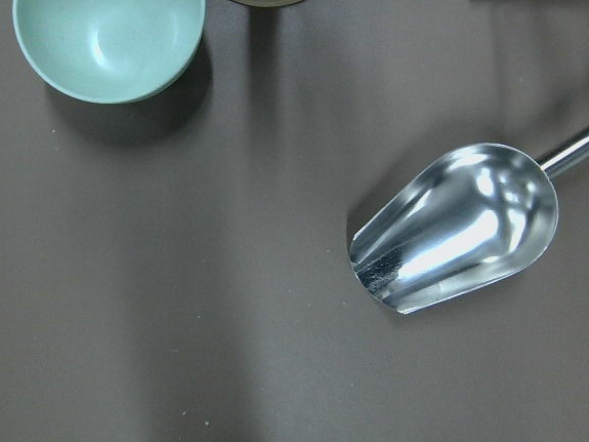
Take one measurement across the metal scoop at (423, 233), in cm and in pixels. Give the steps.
Actual span ≈ 14.9 cm
Edge pixels: (350, 260), (554, 188)
Span in the image = √((554 - 350)² + (260 - 188)²) = 216 px
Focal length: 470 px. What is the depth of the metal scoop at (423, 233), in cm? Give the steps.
Depth = focal length × actual span / span in the image = 470 × 14.9 / 216 = 32.4 cm
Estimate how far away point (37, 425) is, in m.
0.375
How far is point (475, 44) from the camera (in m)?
0.375
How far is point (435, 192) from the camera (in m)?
0.345
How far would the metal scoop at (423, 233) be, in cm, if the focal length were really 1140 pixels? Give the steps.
Depth = focal length × actual span / span in the image = 1140 × 14.9 / 216 = 78.6 cm
